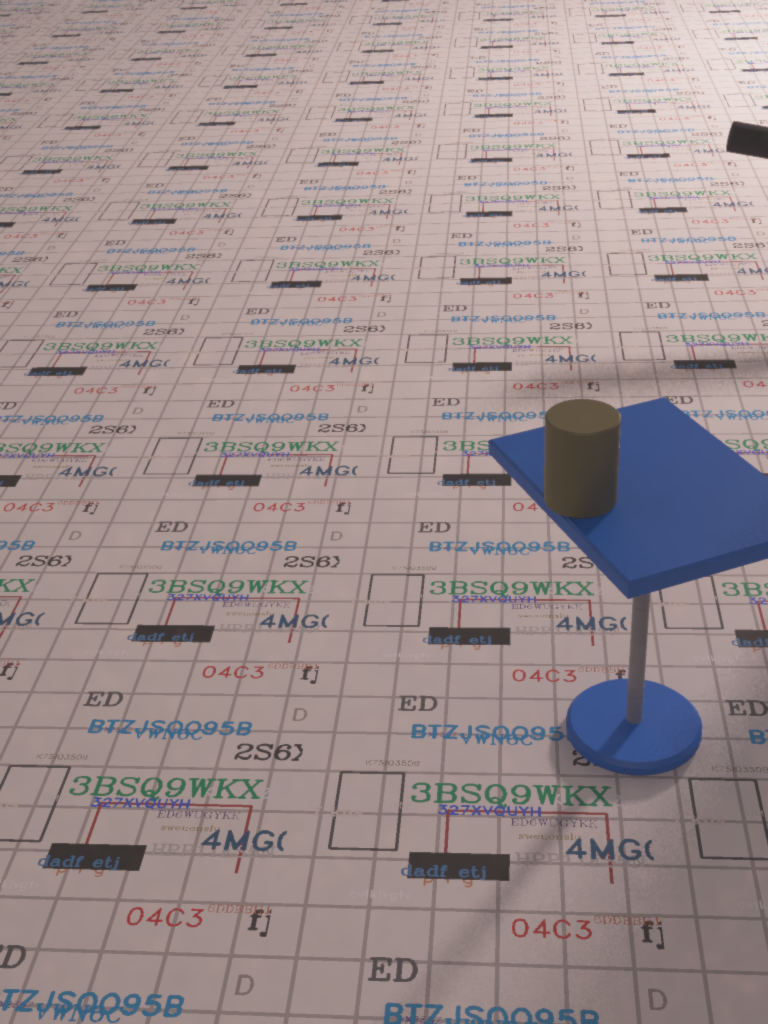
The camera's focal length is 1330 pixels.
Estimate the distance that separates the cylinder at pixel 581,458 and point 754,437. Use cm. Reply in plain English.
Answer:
Looks like 36cm.
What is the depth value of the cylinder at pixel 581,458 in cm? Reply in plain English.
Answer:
That's 49cm.
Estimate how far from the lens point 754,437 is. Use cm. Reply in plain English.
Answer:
Approximately 81cm.
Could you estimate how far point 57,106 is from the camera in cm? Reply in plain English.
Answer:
Somewhere near 155cm.
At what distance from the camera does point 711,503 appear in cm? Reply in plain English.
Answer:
I'd estimate 51cm.
